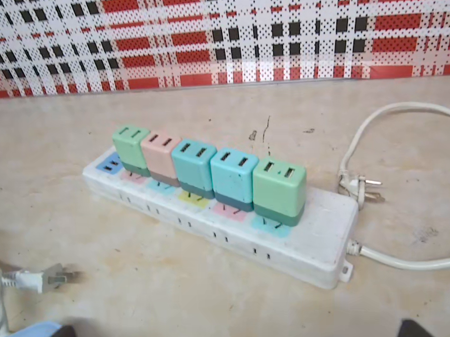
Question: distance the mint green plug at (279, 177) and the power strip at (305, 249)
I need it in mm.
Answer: Approximately 57 millimetres.

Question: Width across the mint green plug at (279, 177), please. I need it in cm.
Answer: Approximately 4.4 centimetres.

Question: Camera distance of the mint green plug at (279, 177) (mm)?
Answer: Roughly 254 millimetres from the viewpoint.

